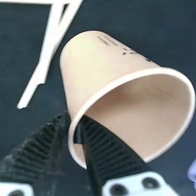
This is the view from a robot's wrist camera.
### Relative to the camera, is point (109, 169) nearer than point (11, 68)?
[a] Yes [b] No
a

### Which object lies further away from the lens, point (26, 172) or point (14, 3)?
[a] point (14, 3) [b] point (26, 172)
a

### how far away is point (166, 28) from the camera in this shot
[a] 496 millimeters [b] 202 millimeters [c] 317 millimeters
b

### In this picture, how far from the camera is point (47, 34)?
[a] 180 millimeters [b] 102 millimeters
a

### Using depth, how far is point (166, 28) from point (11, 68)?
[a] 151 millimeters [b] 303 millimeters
a

